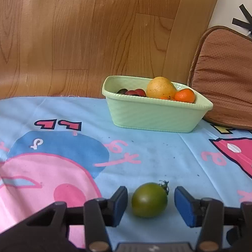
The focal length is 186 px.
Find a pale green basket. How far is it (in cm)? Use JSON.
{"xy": [149, 118], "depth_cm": 26.1}
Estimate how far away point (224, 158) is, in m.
0.25
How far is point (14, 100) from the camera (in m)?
0.29
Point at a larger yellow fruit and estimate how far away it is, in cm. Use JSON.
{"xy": [160, 90], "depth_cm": 33.3}
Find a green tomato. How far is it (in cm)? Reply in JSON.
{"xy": [149, 199], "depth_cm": 13.2}
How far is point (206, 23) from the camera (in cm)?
35.9
